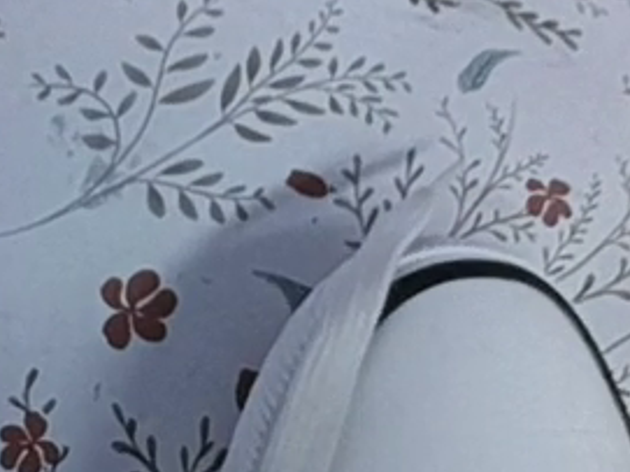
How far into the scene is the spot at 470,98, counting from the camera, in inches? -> 7.9
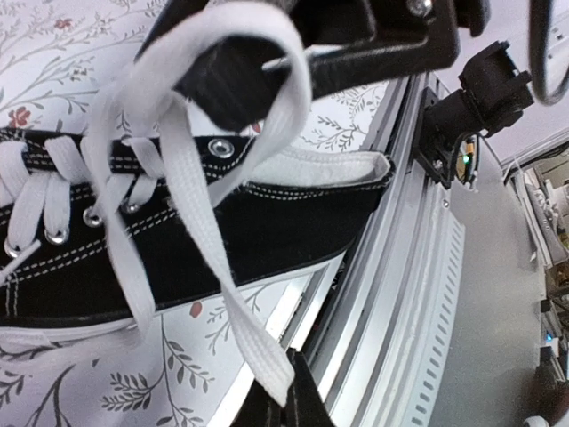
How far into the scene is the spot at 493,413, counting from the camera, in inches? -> 9.6
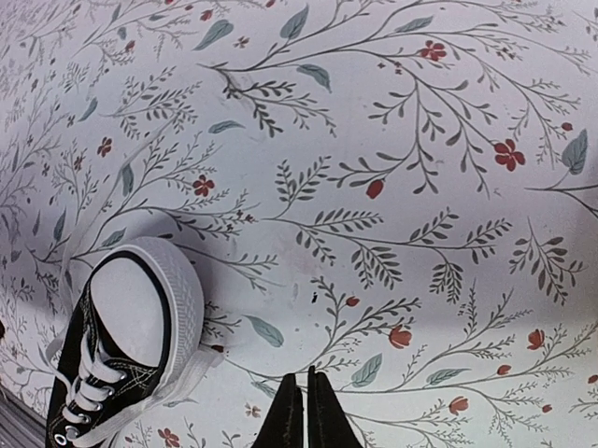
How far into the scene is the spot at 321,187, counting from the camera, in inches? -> 6.7
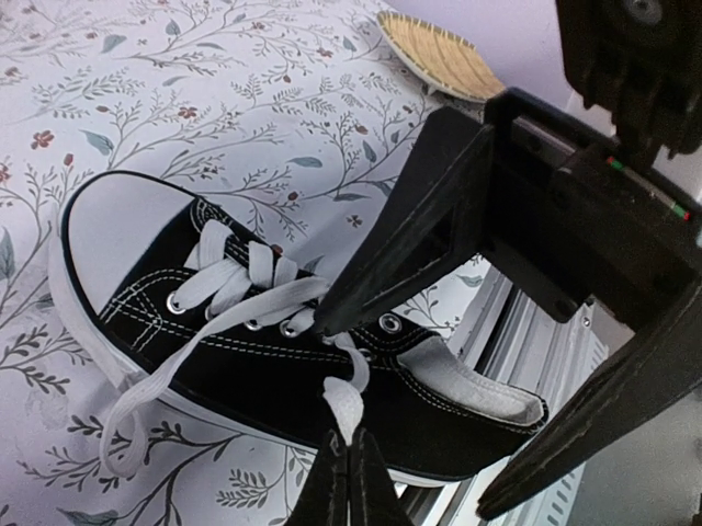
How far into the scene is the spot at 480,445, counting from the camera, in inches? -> 6.2
